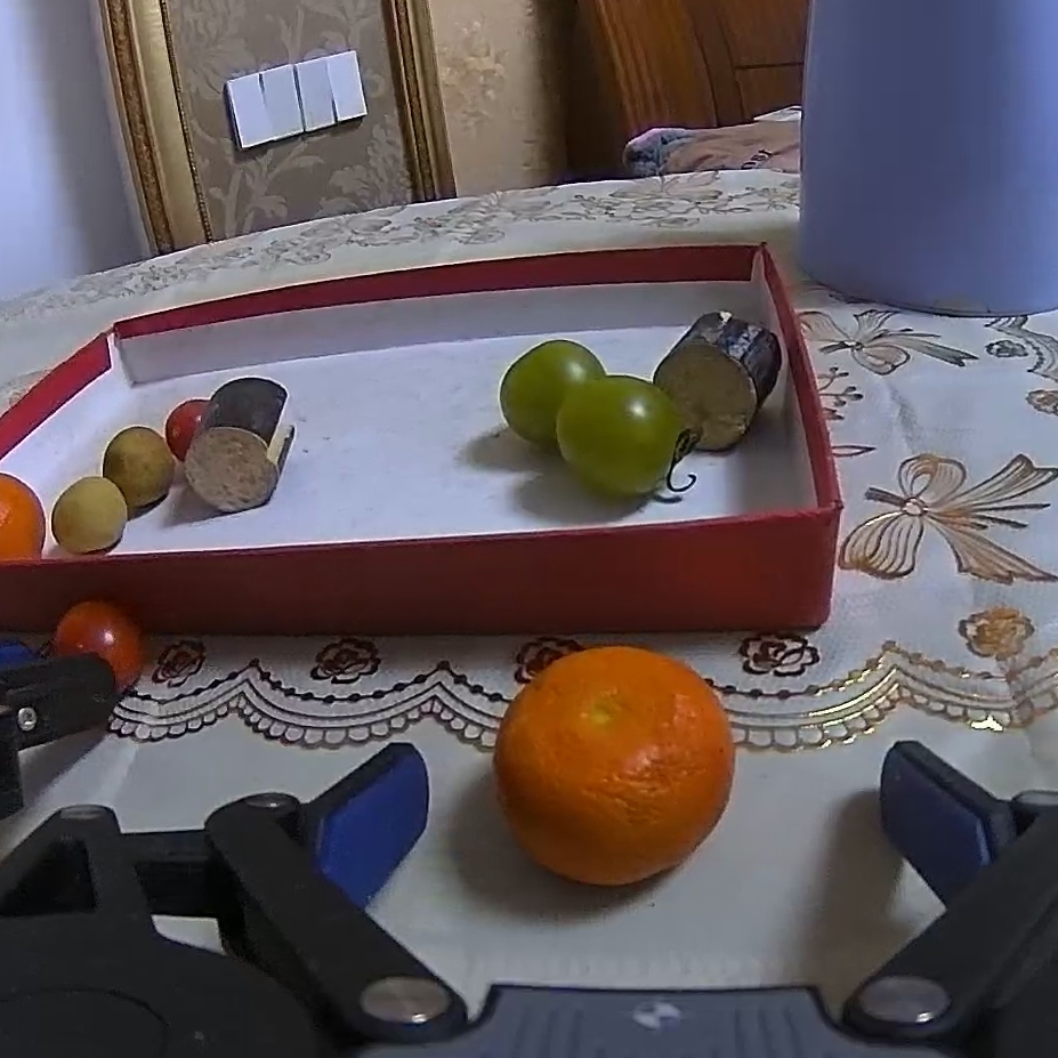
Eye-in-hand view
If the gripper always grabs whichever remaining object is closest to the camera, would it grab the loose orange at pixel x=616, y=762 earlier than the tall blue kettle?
yes
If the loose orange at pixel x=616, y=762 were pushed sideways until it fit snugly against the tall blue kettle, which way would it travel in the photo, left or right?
right
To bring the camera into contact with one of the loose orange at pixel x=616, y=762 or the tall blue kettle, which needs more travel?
the tall blue kettle
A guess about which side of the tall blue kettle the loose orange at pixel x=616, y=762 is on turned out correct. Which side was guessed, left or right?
left
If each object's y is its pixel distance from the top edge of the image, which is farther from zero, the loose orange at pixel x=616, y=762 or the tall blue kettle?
the loose orange
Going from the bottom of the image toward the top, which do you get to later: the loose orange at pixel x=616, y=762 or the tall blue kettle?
the tall blue kettle
